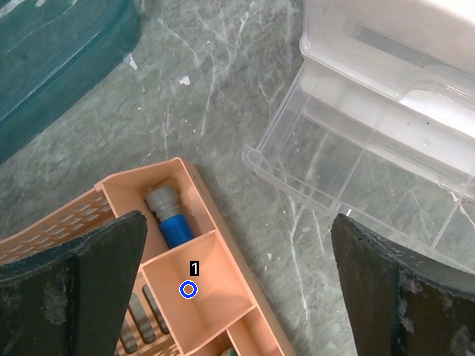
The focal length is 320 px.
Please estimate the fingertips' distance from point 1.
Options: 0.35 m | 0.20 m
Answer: 0.20 m
